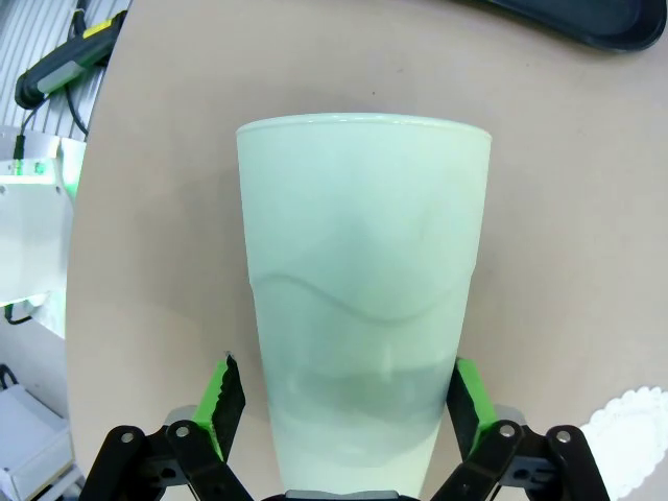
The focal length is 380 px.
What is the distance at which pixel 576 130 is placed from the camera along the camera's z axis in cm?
14.9

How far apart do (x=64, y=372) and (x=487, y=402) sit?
1.756 metres

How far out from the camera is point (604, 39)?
0.427 ft

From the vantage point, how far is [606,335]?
161 mm

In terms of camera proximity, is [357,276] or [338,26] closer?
[357,276]

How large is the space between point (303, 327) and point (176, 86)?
0.153 meters

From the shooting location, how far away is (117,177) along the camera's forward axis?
0.188m

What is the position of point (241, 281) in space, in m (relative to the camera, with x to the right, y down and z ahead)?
(-0.048, 0.010, 0.185)

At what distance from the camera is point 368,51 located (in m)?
0.159

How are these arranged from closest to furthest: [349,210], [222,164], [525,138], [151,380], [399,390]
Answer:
[349,210] < [399,390] < [525,138] < [222,164] < [151,380]

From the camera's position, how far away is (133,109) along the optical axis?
18.0cm

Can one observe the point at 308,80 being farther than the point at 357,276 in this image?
Yes

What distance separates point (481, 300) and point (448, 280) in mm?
77

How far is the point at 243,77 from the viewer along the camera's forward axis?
0.169 meters

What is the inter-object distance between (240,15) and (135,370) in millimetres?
215

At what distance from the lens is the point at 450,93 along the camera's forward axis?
0.514 feet

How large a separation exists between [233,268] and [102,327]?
0.347ft

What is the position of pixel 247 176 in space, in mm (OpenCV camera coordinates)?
(-24, -23, 101)

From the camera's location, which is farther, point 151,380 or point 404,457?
point 151,380

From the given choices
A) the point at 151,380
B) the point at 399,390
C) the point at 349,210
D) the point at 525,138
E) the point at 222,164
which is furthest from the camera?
the point at 151,380

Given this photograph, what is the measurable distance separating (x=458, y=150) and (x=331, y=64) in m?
0.103

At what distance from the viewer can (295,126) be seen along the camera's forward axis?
85 millimetres

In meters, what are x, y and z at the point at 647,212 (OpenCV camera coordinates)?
(0.163, -0.025, 0.148)
